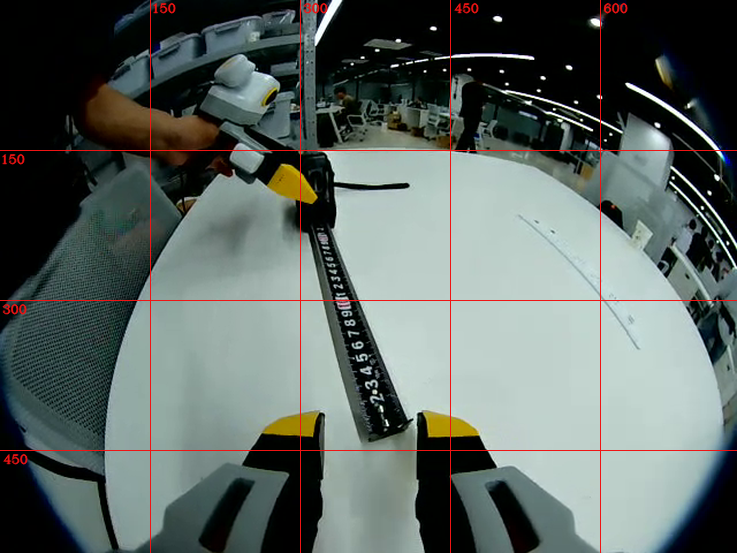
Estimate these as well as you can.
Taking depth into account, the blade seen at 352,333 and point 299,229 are 17.0 cm apart.
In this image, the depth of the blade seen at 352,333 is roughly 17.0 cm.
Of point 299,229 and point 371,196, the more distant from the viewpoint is point 371,196.
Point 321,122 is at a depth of 332.8 cm.
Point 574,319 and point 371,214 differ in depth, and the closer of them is point 574,319.
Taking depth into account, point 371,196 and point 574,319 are 31.9 cm apart.
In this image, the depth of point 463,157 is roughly 59.3 cm.
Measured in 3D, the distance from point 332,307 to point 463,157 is 64.5 cm.
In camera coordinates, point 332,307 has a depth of 18.8 cm.
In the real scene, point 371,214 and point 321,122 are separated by 419.0 cm, point to point.
